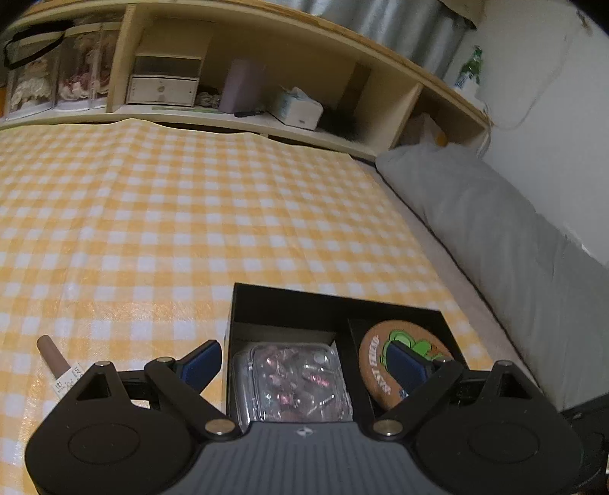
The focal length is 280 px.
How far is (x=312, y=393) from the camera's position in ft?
0.639

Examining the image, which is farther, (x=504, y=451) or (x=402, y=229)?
(x=402, y=229)

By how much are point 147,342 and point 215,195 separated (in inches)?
9.24

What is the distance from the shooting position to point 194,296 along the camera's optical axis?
0.255 m

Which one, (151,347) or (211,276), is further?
(211,276)

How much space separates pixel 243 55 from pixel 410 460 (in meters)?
0.858

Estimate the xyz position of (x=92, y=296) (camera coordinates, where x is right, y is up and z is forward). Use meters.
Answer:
(-0.195, -0.017, 0.209)

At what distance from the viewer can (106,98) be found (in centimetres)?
43.3

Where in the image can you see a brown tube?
(51, 354)

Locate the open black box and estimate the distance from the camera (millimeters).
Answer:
[324, 301], 225 millimeters

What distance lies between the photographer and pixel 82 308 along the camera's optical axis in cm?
19.7

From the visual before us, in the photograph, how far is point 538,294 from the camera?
358mm

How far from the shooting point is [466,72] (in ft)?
2.145

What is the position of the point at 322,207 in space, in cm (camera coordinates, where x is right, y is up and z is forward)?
(3.0, 11.2, 44.1)

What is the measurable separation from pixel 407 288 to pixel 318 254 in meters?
0.131

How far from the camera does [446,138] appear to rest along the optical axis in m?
0.803

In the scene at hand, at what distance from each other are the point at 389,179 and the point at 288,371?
21.86 inches

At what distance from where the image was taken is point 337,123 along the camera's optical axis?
2.383 ft

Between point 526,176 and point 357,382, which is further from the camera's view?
point 526,176

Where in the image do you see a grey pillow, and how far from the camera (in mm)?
[514, 248], 409 mm
